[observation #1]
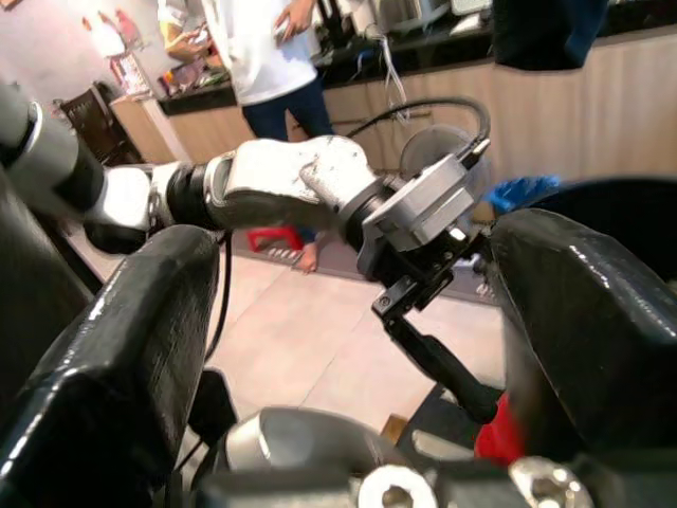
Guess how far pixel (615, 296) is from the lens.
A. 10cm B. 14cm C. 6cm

C

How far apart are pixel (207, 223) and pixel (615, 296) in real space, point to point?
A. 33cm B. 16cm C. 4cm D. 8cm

A

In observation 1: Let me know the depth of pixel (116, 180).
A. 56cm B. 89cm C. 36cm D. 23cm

C

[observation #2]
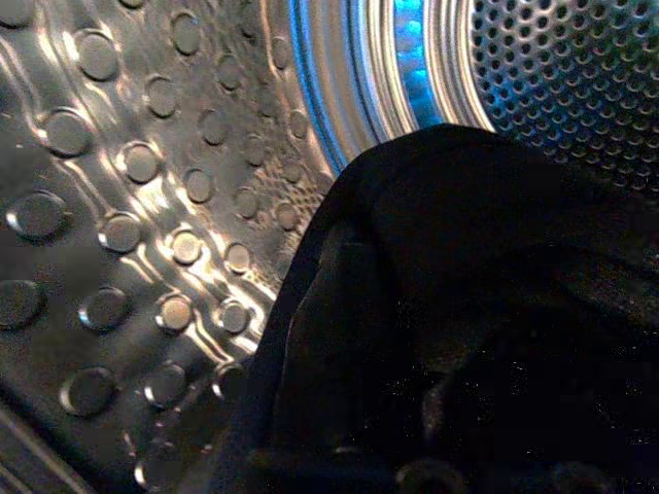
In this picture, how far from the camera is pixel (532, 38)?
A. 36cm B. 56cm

A

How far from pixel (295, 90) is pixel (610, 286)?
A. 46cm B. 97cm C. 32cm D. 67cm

C

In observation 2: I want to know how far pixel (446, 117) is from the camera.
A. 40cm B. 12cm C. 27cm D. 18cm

A

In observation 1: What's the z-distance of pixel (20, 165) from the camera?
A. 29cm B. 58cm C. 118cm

A

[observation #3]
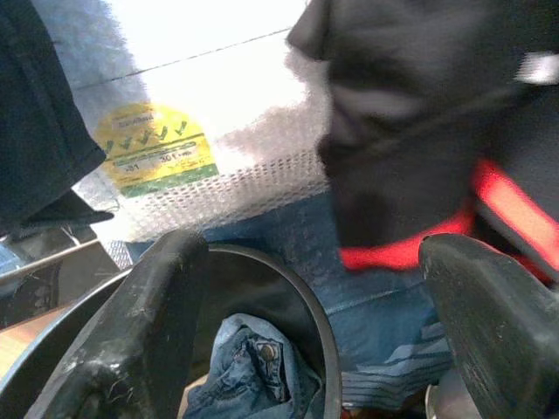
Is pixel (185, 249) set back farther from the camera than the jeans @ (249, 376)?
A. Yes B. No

B

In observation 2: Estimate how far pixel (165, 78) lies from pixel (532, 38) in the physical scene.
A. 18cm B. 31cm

B

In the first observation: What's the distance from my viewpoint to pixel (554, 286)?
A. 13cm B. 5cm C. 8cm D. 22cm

C

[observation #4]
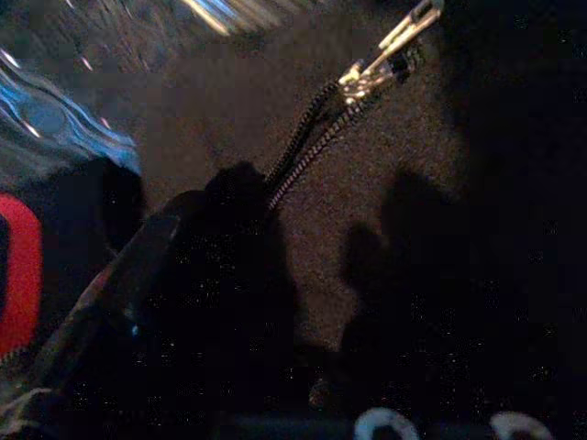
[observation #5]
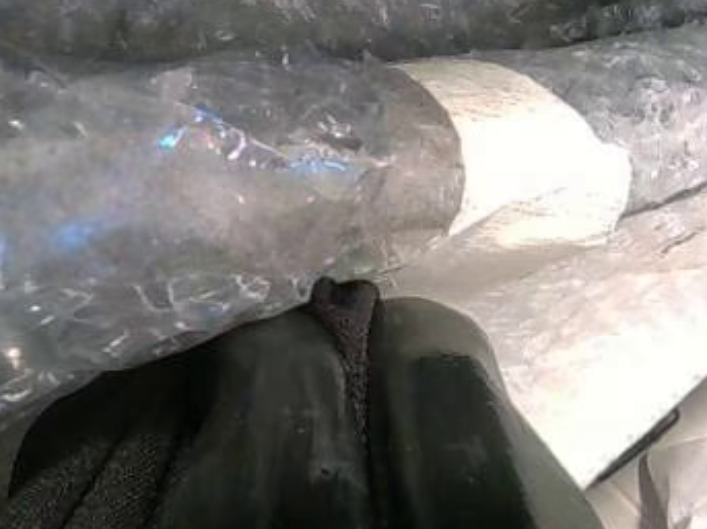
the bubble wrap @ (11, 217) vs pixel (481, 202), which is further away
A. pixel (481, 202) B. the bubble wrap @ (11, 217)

A

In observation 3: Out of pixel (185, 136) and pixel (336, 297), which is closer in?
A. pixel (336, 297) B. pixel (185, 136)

B

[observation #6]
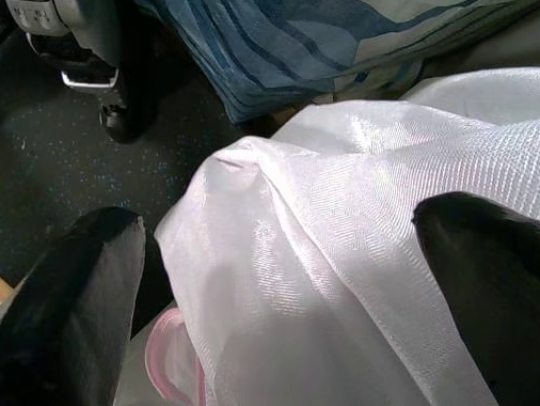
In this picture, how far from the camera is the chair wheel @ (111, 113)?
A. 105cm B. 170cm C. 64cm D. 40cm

C

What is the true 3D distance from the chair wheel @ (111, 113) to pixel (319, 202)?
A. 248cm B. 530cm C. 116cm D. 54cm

D

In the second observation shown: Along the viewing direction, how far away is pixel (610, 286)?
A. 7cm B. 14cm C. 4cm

A

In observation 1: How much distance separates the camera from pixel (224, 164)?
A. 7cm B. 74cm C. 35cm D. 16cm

C

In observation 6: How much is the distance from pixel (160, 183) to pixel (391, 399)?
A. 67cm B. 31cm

A

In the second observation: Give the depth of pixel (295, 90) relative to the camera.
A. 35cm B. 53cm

A

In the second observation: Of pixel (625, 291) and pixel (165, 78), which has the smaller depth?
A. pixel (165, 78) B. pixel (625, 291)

B

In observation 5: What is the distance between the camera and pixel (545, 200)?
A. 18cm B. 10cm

B

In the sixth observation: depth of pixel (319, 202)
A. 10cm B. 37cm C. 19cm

C

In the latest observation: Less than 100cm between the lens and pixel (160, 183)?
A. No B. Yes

B

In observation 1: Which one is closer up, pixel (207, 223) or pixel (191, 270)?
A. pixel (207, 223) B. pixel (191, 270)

B

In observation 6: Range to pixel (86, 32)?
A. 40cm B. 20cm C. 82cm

A

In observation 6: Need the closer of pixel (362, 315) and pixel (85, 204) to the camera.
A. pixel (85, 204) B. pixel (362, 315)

B

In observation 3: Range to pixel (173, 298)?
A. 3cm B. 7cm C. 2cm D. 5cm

B

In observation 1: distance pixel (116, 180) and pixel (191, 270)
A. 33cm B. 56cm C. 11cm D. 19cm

A

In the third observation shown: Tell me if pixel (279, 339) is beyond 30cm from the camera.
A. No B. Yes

B

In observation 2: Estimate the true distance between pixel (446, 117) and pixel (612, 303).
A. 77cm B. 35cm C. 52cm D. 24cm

B

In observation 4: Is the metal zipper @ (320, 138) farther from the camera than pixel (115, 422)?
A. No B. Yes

B

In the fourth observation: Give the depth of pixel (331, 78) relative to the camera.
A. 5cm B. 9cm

B

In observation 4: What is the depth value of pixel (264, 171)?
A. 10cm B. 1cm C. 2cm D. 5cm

A

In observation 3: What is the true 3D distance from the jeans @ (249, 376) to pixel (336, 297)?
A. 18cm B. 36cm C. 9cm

A

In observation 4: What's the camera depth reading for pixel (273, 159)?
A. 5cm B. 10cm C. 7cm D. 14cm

B

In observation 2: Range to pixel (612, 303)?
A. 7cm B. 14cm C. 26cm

A

